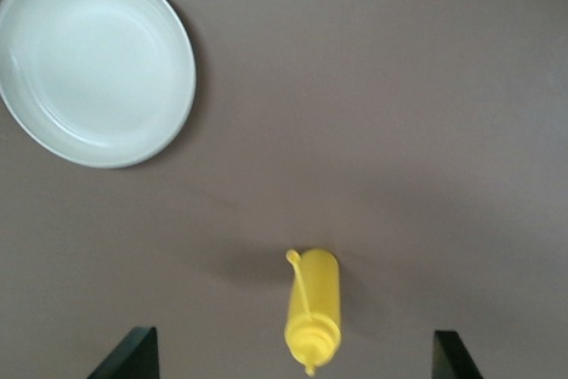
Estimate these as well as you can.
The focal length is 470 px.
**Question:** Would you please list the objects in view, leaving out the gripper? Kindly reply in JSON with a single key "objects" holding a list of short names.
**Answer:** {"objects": ["white plate", "yellow squeeze bottle"]}

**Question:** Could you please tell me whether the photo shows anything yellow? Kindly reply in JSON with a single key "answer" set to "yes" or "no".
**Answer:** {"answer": "yes"}

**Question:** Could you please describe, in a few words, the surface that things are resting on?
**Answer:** A plain, smooth greyish-brown surface

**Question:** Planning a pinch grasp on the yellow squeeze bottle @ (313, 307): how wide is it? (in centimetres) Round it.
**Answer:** About 5 cm, judging by the image.

